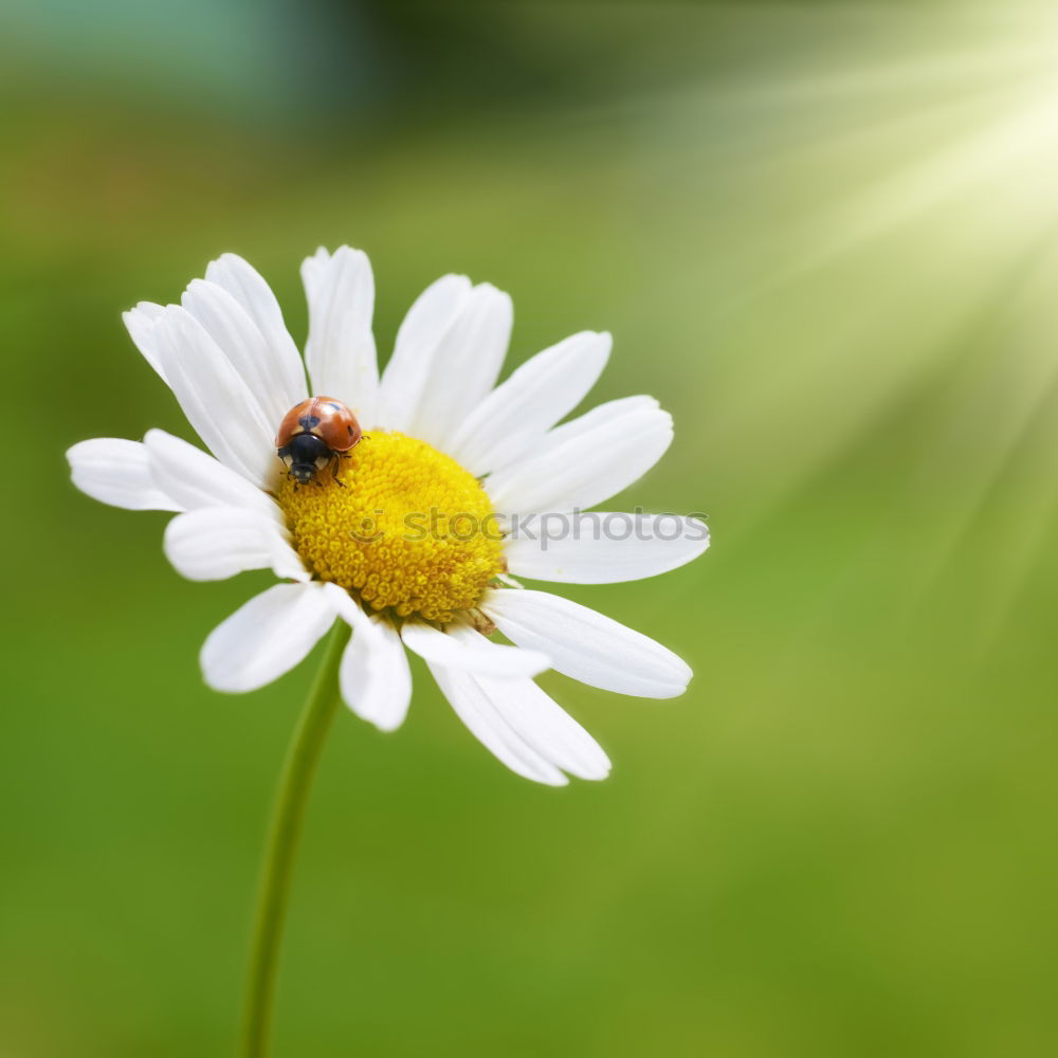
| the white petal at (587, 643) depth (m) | 0.11 |
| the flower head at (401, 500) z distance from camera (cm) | 11 |
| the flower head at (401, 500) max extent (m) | 0.05 |
